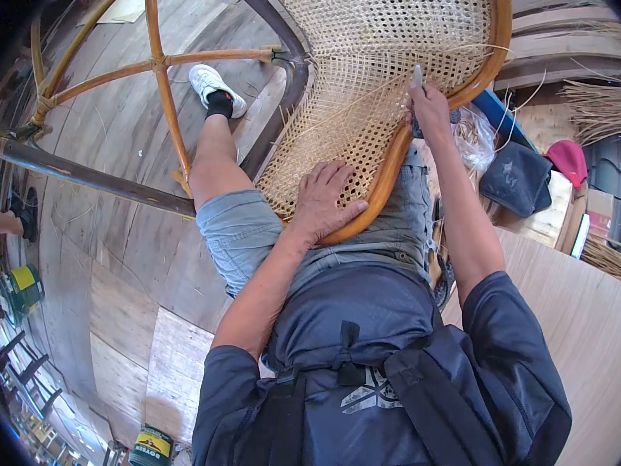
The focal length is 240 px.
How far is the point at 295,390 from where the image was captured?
0.689 feet

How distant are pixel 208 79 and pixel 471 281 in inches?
33.38

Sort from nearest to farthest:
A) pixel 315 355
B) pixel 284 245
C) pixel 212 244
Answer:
pixel 315 355 < pixel 284 245 < pixel 212 244

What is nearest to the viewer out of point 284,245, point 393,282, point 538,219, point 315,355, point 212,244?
point 315,355

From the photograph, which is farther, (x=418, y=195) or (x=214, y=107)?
(x=214, y=107)

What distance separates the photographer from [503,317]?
0.19 m

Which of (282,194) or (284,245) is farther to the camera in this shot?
(282,194)

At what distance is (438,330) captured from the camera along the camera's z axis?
0.710ft

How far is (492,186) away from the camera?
51.8 cm

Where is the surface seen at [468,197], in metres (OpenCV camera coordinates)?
(0.220, -0.052, 0.278)

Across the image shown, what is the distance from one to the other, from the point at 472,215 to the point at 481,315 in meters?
0.14

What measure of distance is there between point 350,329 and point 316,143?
35.7 centimetres

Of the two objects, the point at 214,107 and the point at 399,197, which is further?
the point at 214,107

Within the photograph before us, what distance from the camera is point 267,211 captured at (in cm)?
43.7

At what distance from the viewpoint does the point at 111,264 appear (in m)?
0.72

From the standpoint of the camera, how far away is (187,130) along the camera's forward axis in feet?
2.28

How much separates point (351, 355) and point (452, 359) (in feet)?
0.36

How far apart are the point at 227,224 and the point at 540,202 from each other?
80.4cm

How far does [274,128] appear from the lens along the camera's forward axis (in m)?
0.50

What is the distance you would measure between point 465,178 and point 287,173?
33.5 centimetres

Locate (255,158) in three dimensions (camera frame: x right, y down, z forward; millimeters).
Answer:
(-126, -168, 509)

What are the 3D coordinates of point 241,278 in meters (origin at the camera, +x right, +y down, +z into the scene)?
(-0.122, 0.078, 0.399)

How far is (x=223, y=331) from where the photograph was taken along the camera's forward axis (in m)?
0.31
